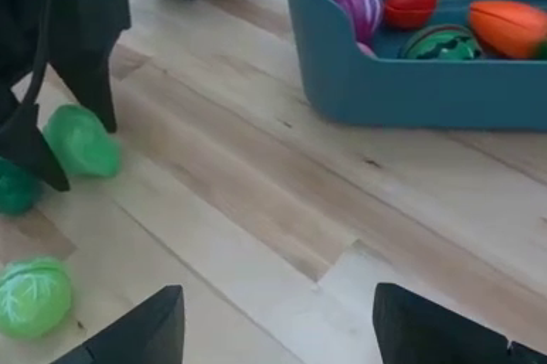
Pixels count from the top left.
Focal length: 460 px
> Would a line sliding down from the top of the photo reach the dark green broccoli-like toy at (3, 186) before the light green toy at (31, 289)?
yes
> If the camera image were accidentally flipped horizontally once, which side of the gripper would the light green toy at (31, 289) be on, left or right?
right
